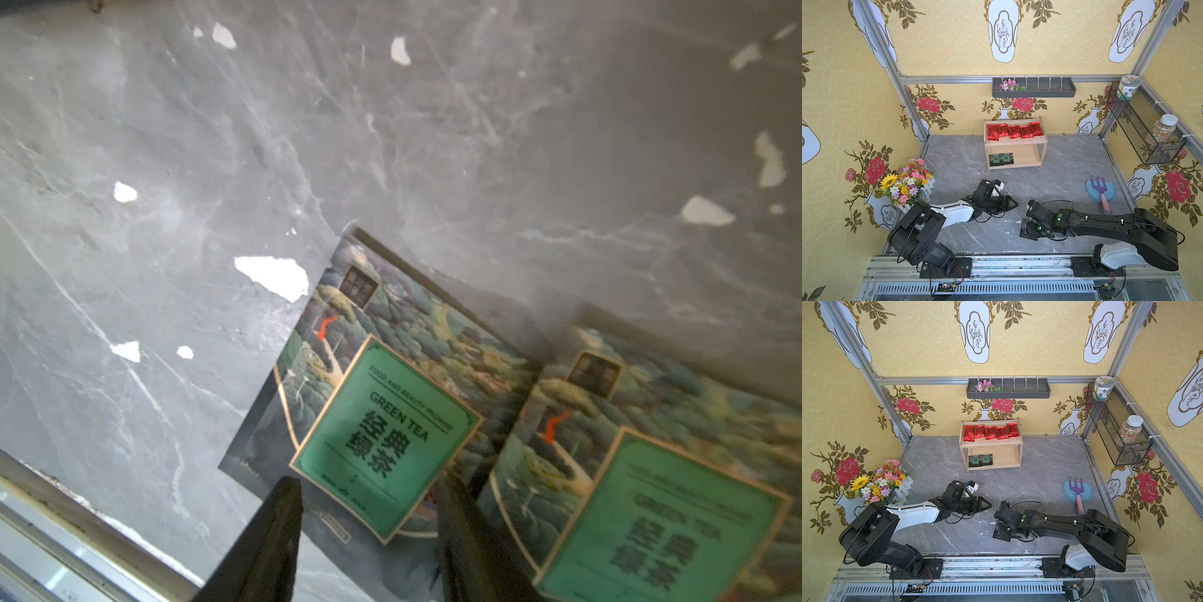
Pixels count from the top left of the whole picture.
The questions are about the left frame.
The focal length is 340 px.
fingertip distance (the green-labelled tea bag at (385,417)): 0.02 metres.
